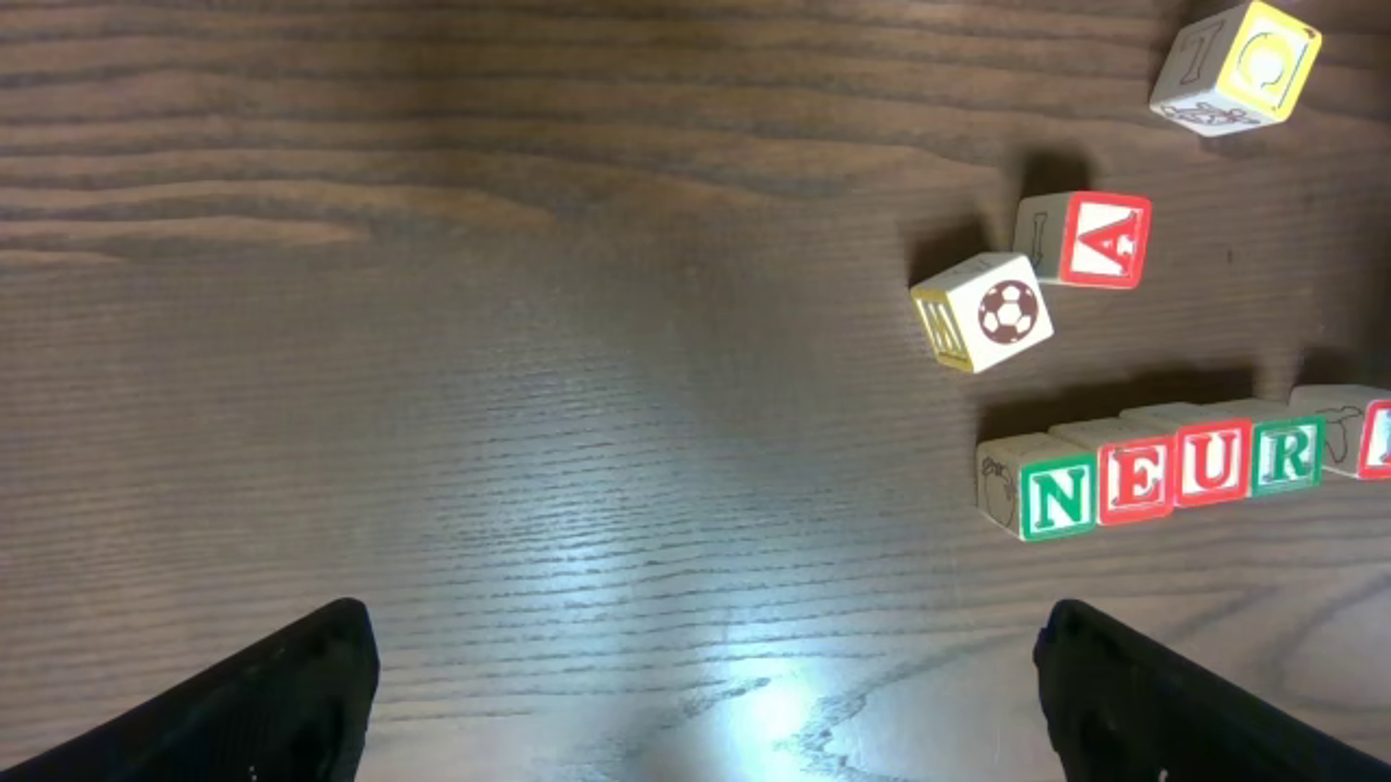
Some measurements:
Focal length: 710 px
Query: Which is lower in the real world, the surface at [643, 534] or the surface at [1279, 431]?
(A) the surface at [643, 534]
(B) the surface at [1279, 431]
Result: (A) the surface at [643, 534]
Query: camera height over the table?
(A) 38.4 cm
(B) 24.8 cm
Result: (B) 24.8 cm
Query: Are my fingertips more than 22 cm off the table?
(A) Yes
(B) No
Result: (B) No
